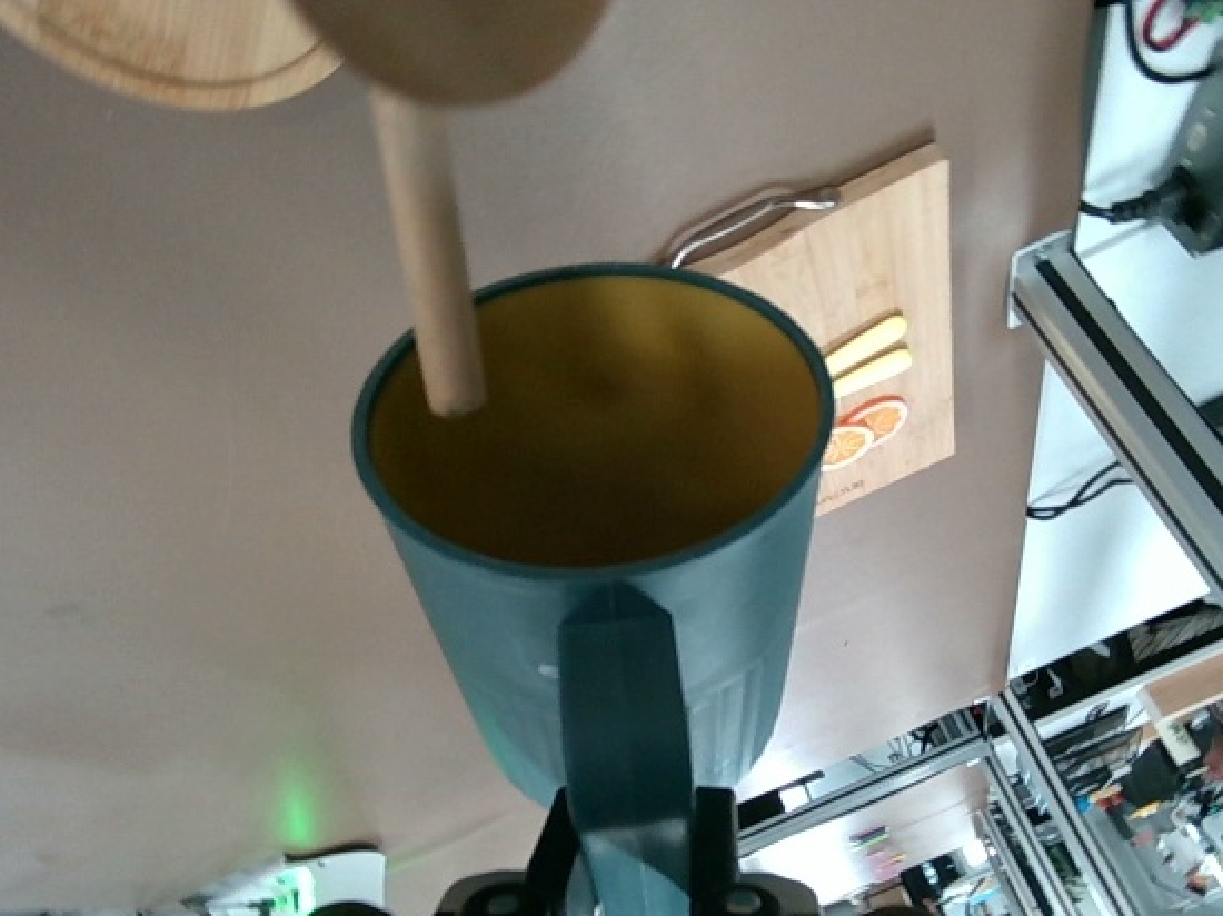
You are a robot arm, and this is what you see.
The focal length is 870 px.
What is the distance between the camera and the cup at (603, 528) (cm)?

Around 21.4cm.

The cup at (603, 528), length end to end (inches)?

Around 4.5in.

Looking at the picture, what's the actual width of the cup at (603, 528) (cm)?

Around 7.5cm.

